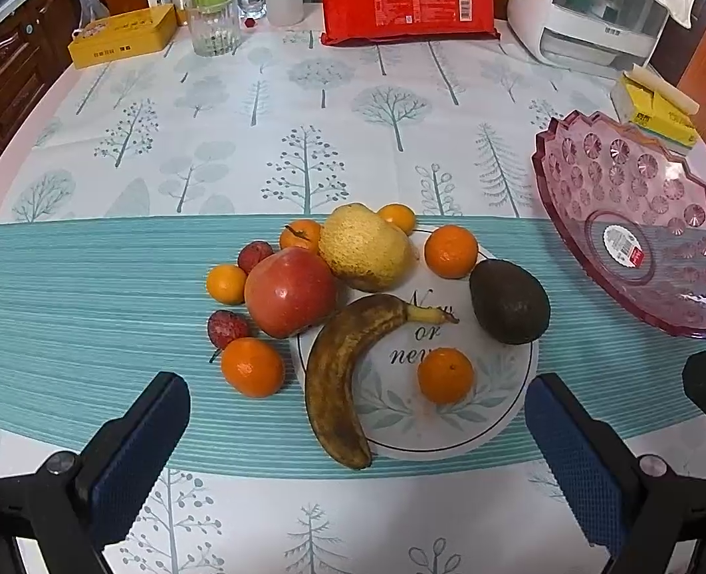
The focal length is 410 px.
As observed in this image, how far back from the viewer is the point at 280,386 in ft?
0.90

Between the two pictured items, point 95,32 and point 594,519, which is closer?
point 594,519

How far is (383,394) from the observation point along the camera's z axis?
0.968ft

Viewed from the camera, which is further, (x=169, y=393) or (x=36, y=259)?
(x=36, y=259)

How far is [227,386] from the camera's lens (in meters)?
0.29

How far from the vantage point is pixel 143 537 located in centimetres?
22.9

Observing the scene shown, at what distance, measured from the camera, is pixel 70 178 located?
1.264 ft

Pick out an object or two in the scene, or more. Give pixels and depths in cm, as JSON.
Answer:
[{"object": "worktop", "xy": [421, 543], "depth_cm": 24.2}, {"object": "banana", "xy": [342, 377], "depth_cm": 27.2}, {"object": "avocado", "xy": [509, 302], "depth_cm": 28.4}, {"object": "loose orange", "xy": [445, 376], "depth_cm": 27.2}, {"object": "round printed mat", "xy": [488, 410], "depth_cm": 29.1}]

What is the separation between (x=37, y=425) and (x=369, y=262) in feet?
1.02

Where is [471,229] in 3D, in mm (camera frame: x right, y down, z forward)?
(112, -54, 372)

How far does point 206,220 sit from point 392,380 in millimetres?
221

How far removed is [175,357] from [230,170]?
7.86 inches

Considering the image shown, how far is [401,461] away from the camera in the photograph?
0.27 meters

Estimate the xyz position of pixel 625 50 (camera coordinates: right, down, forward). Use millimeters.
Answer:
(450, -378, 476)

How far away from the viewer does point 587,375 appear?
11.96 inches

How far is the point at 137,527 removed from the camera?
0.23m

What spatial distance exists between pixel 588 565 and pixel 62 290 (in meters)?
0.51

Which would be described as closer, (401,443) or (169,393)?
(169,393)
